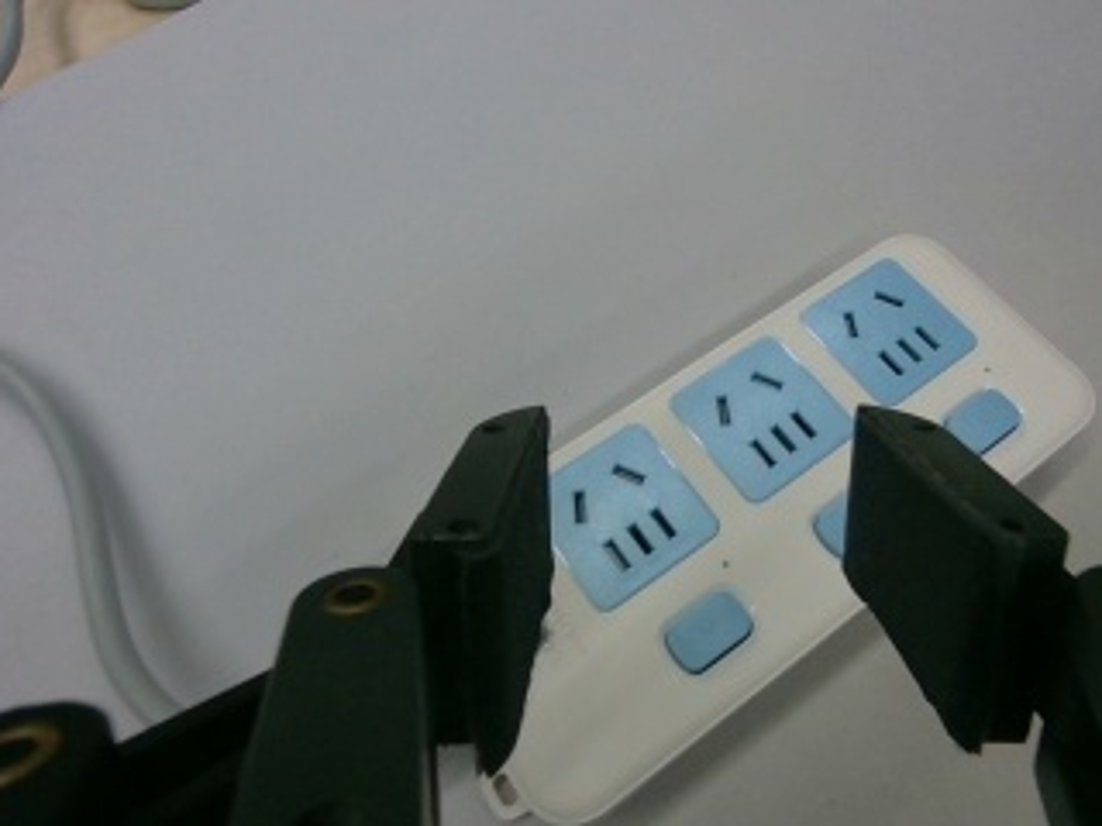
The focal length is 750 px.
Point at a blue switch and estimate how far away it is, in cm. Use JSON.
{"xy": [707, 628], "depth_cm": 16.1}
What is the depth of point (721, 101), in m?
0.277
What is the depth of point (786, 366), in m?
0.190
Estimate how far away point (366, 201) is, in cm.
25.4
